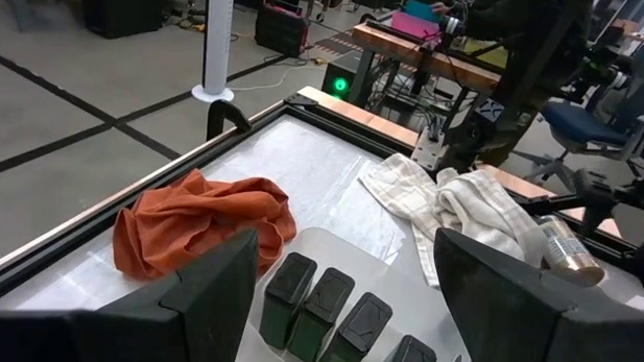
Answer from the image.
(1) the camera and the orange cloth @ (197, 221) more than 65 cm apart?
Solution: No.
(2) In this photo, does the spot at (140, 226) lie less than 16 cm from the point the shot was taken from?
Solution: No.
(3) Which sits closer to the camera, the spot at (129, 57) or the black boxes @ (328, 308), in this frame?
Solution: black boxes @ (328, 308)
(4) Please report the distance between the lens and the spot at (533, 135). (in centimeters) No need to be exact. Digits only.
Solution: 328
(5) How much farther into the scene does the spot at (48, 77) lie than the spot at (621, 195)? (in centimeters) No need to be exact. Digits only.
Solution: 180
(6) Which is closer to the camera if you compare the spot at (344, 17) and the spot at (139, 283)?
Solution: spot at (139, 283)
